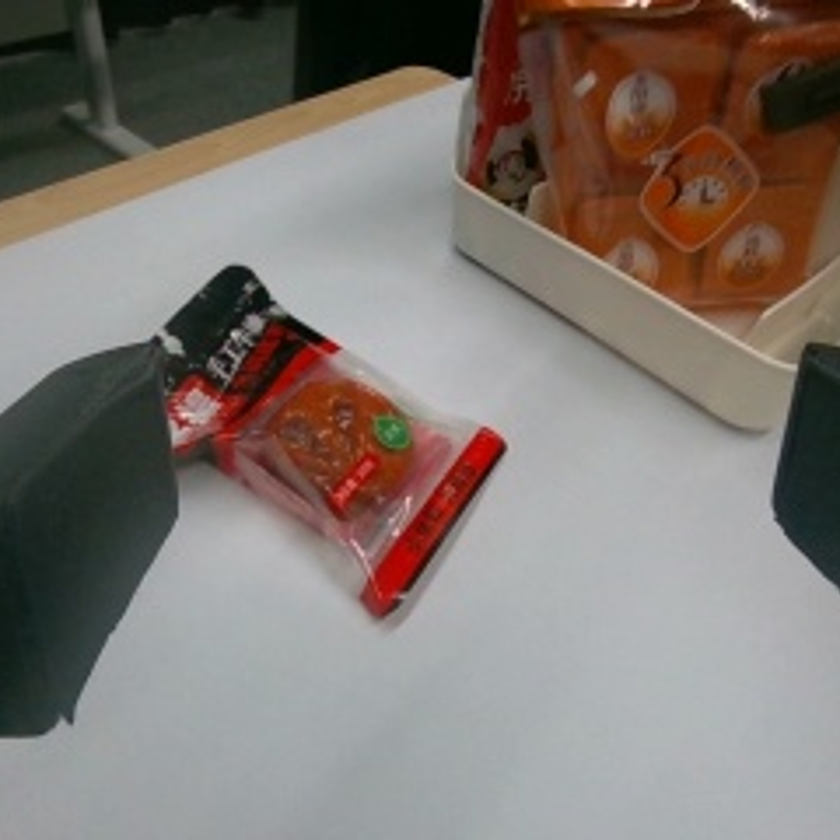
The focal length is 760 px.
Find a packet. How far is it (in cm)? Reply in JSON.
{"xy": [372, 463], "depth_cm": 30.0}
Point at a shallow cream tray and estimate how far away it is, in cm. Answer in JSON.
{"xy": [729, 362], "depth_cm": 34.5}
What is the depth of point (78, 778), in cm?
22.6
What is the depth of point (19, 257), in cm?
40.2
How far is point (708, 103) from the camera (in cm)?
36.0
